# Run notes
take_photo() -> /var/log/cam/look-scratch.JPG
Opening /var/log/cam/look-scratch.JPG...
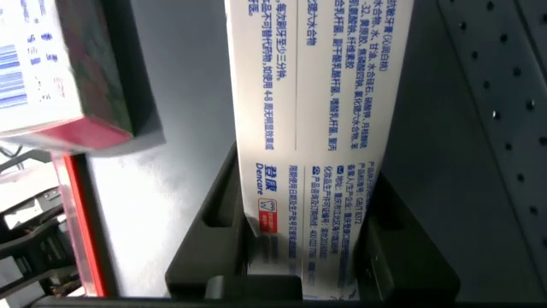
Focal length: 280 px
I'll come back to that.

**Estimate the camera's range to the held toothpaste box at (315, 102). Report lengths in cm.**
7.1

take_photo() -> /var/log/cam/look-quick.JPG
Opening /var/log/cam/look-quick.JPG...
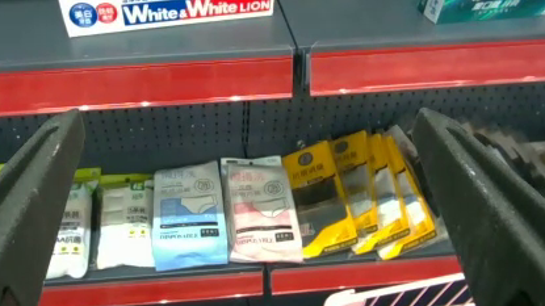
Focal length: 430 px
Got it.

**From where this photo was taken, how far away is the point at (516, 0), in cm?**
46.1

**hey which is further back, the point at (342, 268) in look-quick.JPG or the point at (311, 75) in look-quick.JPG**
point at (342, 268) in look-quick.JPG

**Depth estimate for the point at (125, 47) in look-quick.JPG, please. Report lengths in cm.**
38.1

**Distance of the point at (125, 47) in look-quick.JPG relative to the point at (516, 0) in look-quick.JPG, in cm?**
38.8

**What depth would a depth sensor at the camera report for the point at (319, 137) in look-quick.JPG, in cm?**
88.5

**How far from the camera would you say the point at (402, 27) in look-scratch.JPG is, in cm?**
6.2

